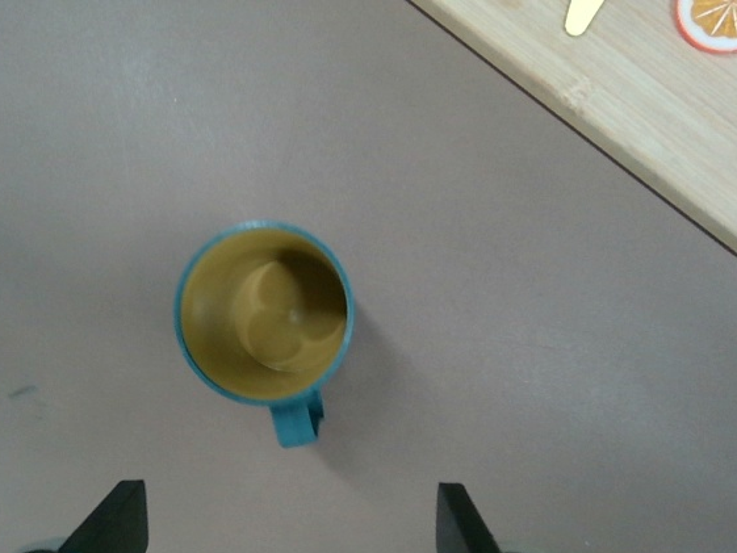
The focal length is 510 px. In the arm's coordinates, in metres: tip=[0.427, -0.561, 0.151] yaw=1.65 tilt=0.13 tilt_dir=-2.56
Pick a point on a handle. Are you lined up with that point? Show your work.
Handle: pixel (297, 419)
Going straight down, the gripper lands at: (324, 426)
Error right in the image ≈ -0.008 m
Error up in the image ≈ 0.017 m
Image right, in the arm's axes = (cos(yaw), sin(yaw)) = (cos(1.65), sin(1.65)) = (-0.079, 0.997)
Image up, in the arm's axes = (-sin(yaw), cos(yaw)) = (-0.997, -0.079)
Move = error right × image right + error up × image up = -0.008 × (-0.079, 0.997) + 0.017 × (-0.997, -0.079) = (-0.016, -0.009) m
Goal = tip + move = (0.427, -0.561) + (-0.016, -0.009) = (0.411, -0.570) m
Length of the move = √((-0.016)² + (-0.009)²) = 0.018 m
Lined up (within 0.02 m)? 0.018 < 0.02, so yes
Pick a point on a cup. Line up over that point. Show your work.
Cup: pixel (264, 301)
Going straight down, the gripper lands at: (324, 426)
Error right in the image ≈ -0.036 m
Error up in the image ≈ 0.080 m
Image right, in the arm's axes = (cos(yaw), sin(yaw)) = (cos(1.65), sin(1.65)) = (-0.079, 0.997)
Image up, in the arm's axes = (-sin(yaw), cos(yaw)) = (-0.997, -0.079)
Move = error right × image right + error up × image up = -0.036 × (-0.079, 0.997) + 0.080 × (-0.997, -0.079) = (-0.077, -0.042) m
Goal = tip + move = (0.427, -0.561) + (-0.077, -0.042) = (0.350, -0.603) m
Length of the move = √((-0.077)² + (-0.042)²) = 0.088 m
Lined up already (within 0.02 m)? 0.088 ≥ 0.02, so no
